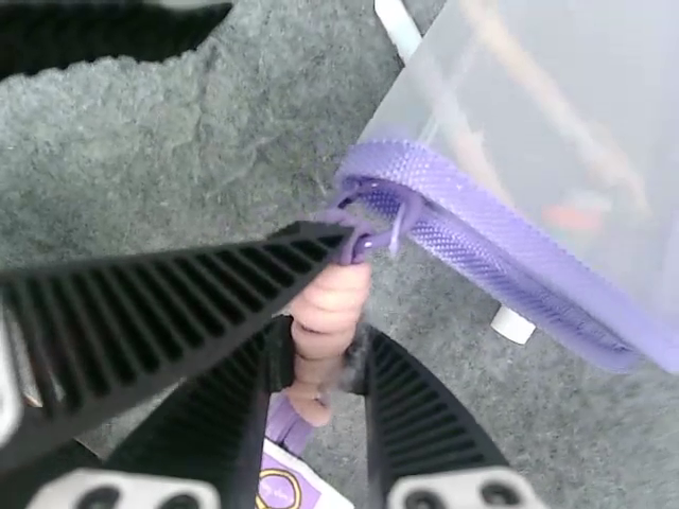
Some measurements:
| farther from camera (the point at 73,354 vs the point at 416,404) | The point at 416,404. |
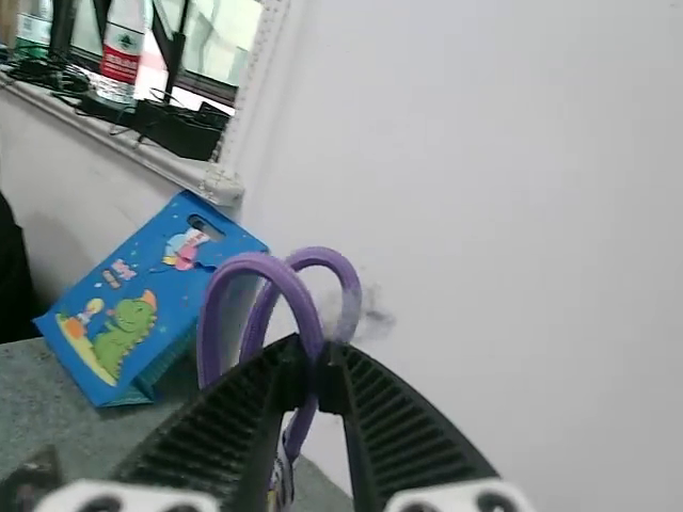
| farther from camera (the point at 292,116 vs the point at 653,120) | The point at 292,116. |
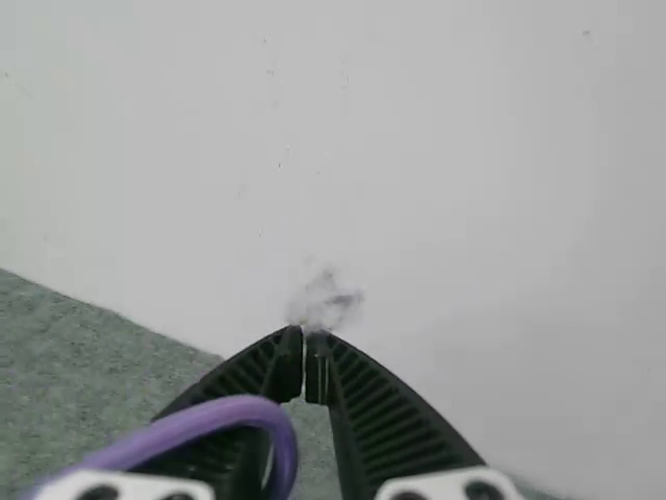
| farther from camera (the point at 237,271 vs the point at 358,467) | The point at 237,271. |
